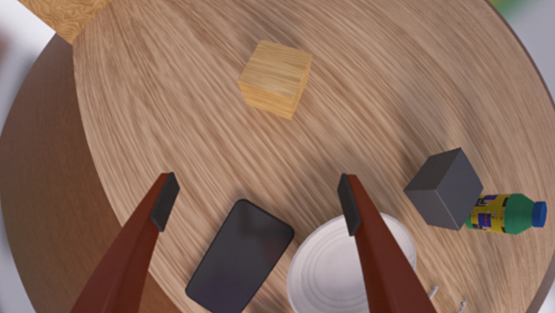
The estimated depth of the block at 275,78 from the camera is 19 cm.
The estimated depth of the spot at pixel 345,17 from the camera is 26 cm.
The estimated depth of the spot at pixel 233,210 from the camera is 22 cm.
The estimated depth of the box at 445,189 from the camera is 16 cm.
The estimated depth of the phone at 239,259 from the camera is 21 cm.
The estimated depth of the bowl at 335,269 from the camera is 20 cm.
